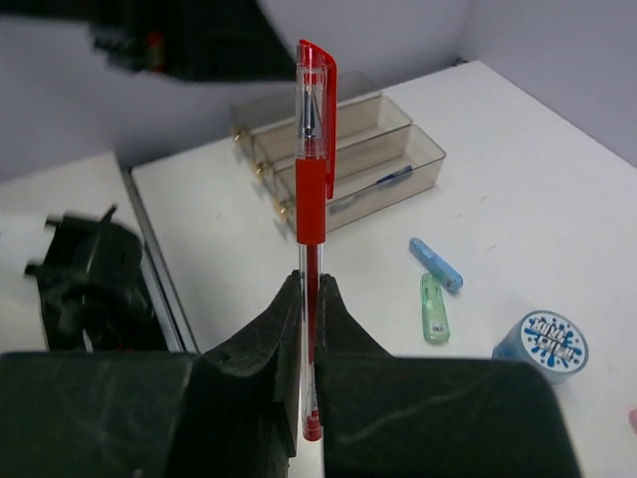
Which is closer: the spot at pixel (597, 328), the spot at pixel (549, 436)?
the spot at pixel (549, 436)
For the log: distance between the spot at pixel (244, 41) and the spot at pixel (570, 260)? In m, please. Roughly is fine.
0.48 meters
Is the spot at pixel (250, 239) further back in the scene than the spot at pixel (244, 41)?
yes
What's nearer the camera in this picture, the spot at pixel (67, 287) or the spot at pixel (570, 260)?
the spot at pixel (67, 287)
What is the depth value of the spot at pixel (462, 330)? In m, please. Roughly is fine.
0.44 meters
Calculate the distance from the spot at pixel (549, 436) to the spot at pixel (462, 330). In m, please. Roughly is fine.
0.44 meters
